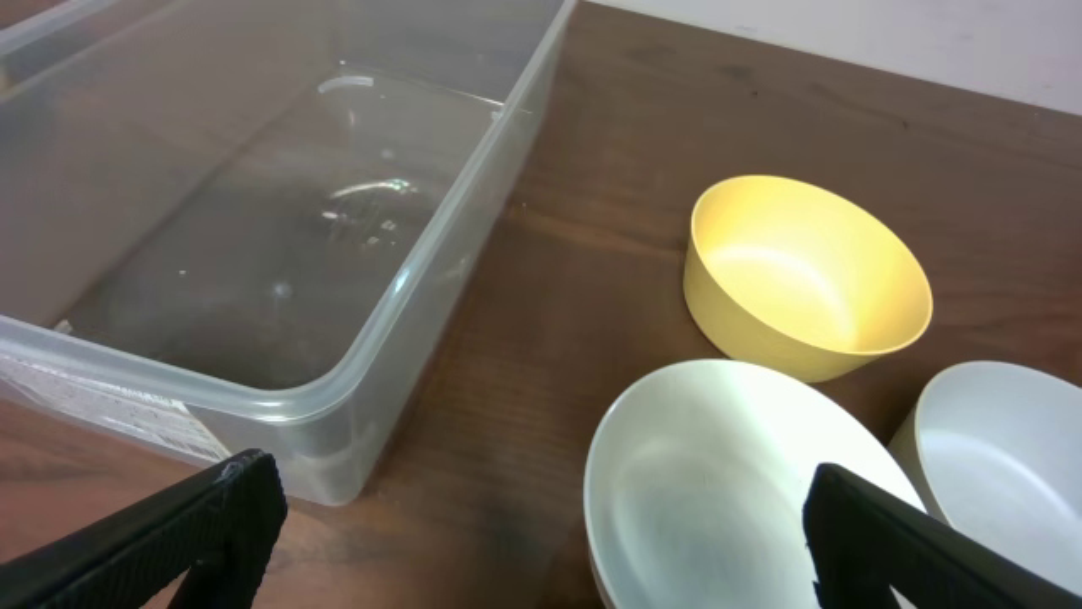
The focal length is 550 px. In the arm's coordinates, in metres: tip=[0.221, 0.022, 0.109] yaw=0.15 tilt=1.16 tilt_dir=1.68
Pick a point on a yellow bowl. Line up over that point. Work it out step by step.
Yellow bowl: pixel (805, 281)
Spot straight below the gripper: below the image
Gap right in the image ≈ 0.170 m
Gap up in the image ≈ 0.187 m
Image right, in the arm's axes = (cos(yaw), sin(yaw)) = (cos(0.15), sin(0.15)) = (0.989, 0.149)
Image up, in the arm's axes = (-sin(yaw), cos(yaw)) = (-0.149, 0.989)
Move = gap right · image right + gap up · image up = 0.170 · (0.989, 0.149) + 0.187 · (-0.149, 0.989) = (0.140, 0.210) m
New position = tip + move = (0.221, 0.022) + (0.140, 0.210) = (0.361, 0.232) m
Distance to move = √(0.140² + 0.210²) = 0.252 m
Lined up before moving (within 0.02 m)? 0.252 ≥ 0.02, so no
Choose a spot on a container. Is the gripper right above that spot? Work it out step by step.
Container: pixel (264, 149)
Spot straight below the gripper: below the image
Gap right in the image ≈ -0.155 m
Gap up in the image ≈ 0.250 m
Image right, in the arm's axes = (cos(yaw), sin(yaw)) = (cos(0.15), sin(0.15)) = (0.989, 0.149)
Image up, in the arm's axes = (-sin(yaw), cos(yaw)) = (-0.149, 0.989)
Move = gap right · image right + gap up · image up = -0.155 · (0.989, 0.149) + 0.250 · (-0.149, 0.989) = (-0.191, 0.224) m
New position = tip + move = (0.221, 0.022) + (-0.191, 0.224) = (0.030, 0.246) m
Distance to move = √((-0.191)² + 0.224²) = 0.294 m
Lined up (within 0.02 m)? 0.294 ≥ 0.02, so no
